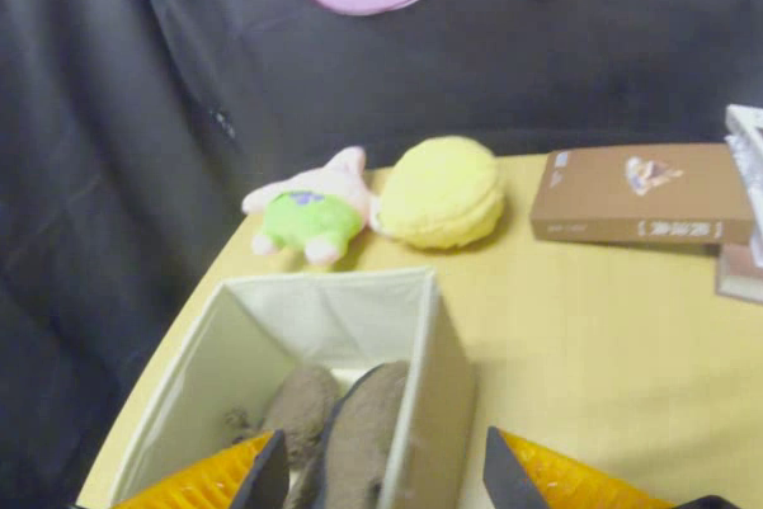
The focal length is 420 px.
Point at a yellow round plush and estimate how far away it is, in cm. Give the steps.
Location: (443, 187)
Endpoints: (382, 192), (502, 192)
Size in the image = 502 - 382 = 120 px
Physical size ≈ 14.7 cm
Depth = focal length × physical size / size in the image = 420 × 14.7 / 120 = 51.5 cm
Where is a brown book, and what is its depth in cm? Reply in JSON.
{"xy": [630, 193], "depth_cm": 43.0}
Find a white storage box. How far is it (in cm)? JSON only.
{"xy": [348, 320], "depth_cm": 33.7}
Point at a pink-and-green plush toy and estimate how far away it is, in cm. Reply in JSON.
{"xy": [319, 206], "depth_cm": 53.1}
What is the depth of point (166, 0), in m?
0.561
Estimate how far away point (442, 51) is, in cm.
64.2
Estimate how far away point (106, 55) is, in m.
0.546
